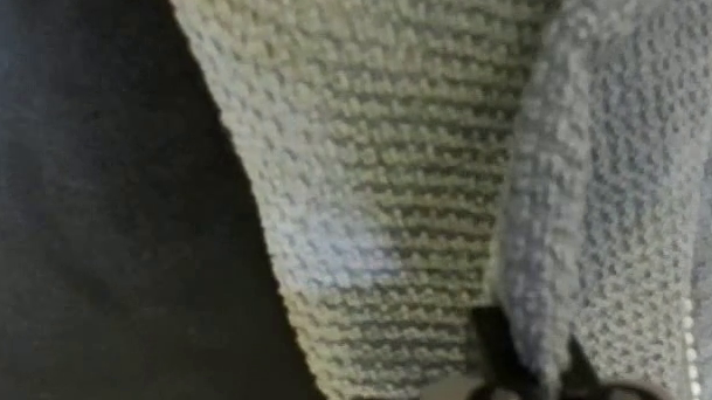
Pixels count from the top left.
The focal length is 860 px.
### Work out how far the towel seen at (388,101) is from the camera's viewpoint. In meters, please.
0.161 m.

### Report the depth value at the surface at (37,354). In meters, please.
0.186 m.

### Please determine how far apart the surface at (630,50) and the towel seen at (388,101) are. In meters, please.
0.054 m.

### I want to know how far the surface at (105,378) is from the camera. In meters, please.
0.192 m.

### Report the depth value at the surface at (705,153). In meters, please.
0.196 m.

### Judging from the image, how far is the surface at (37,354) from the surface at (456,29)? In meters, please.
0.112 m.

